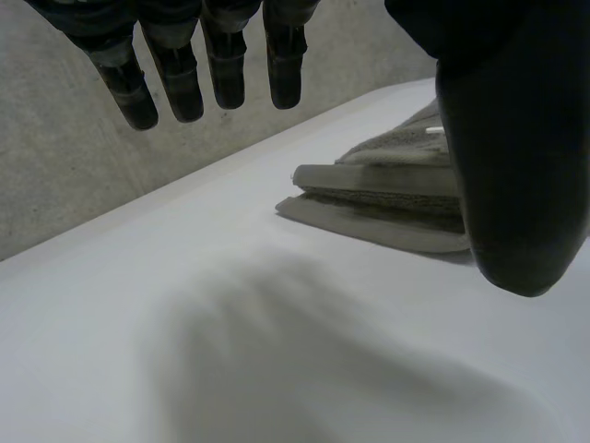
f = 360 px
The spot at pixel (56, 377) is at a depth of 0.202 metres.
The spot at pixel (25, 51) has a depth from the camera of 0.532 metres.
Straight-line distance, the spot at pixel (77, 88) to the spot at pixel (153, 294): 0.486 metres.
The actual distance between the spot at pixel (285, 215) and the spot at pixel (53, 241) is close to 0.449 metres.
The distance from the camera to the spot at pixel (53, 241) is 0.562 metres.
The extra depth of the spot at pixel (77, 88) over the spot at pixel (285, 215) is 0.264 metres.
